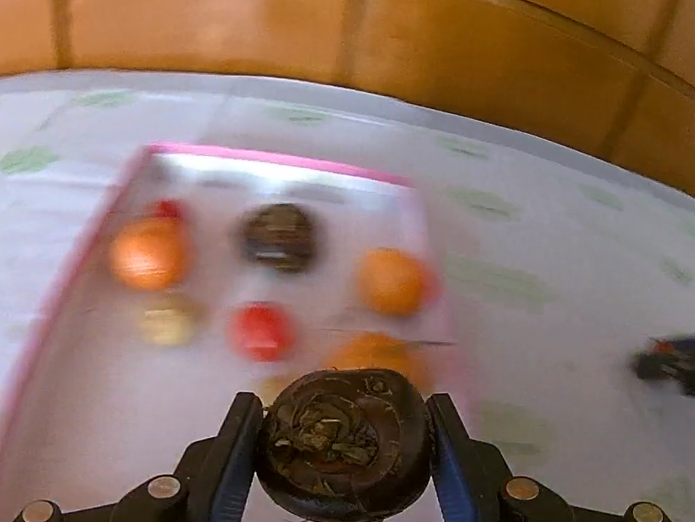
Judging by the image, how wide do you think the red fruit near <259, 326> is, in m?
0.030
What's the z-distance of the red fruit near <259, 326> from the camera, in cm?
19.5
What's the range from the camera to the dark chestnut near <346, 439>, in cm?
9.9
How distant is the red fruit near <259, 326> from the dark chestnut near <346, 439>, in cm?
10.5
